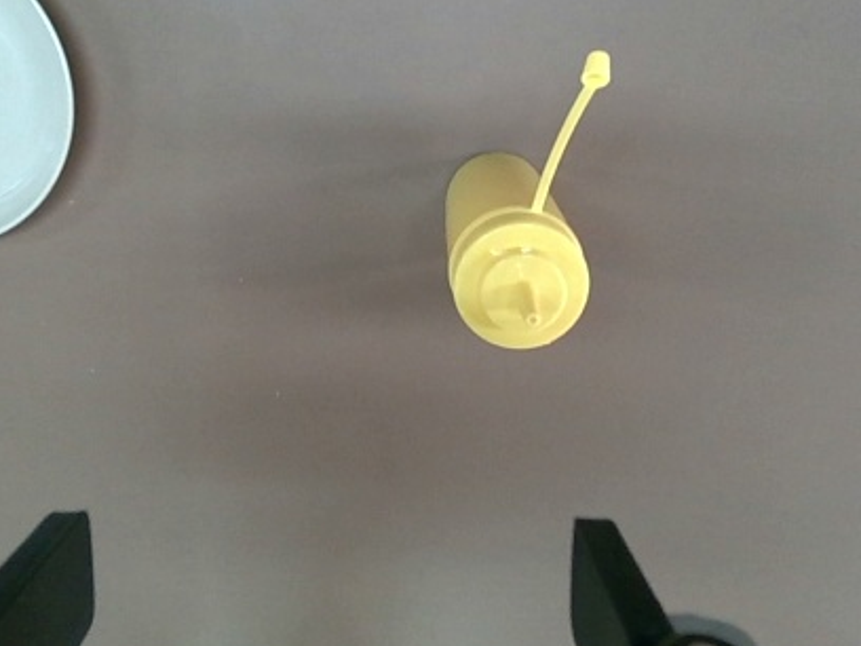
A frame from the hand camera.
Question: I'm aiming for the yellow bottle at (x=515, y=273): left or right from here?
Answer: right

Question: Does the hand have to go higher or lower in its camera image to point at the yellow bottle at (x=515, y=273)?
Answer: up

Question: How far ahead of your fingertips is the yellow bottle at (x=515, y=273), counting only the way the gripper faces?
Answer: about 20 cm

